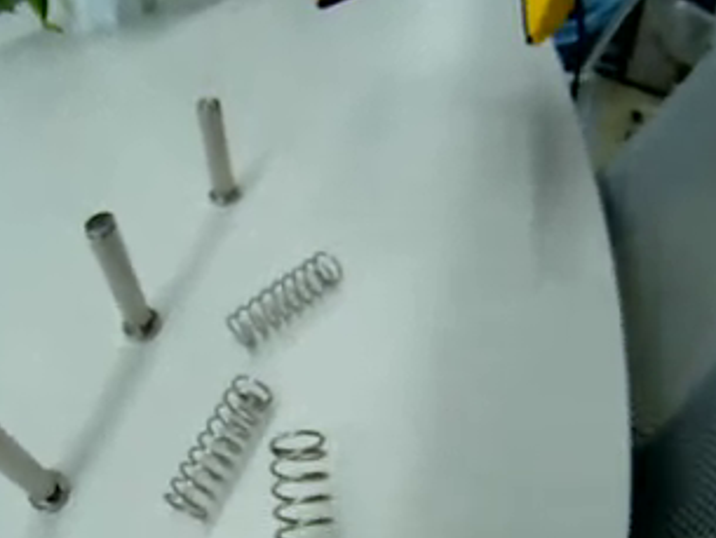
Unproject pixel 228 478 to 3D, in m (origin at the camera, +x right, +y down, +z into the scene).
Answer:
(-0.044, 0.071, 0.155)

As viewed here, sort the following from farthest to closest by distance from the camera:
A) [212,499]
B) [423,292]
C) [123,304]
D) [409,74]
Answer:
[409,74]
[423,292]
[123,304]
[212,499]

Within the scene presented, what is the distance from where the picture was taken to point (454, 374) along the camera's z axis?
190 millimetres

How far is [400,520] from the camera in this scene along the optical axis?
14.7 centimetres

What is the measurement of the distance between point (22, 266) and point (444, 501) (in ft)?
0.79

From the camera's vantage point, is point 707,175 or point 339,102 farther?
point 339,102

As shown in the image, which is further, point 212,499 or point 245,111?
point 245,111

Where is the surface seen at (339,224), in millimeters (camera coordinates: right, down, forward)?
(-9, -23, 251)

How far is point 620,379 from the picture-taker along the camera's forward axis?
192 mm

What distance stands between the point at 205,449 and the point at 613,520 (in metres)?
0.15

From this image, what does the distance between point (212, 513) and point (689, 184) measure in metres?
0.28

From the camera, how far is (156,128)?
329 millimetres

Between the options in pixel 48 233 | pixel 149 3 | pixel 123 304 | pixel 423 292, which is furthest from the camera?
pixel 149 3

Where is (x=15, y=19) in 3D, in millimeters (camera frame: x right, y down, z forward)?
(-674, -559, 762)

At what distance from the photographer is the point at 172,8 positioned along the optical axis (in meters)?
0.61

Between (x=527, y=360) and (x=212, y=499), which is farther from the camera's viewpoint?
(x=527, y=360)

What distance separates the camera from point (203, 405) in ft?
0.57

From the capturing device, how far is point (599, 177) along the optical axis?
318 mm

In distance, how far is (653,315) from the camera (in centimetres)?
22.6

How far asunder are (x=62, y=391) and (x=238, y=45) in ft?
1.29

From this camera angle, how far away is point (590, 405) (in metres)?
0.18

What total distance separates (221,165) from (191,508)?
0.17 meters

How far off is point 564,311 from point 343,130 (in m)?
0.18
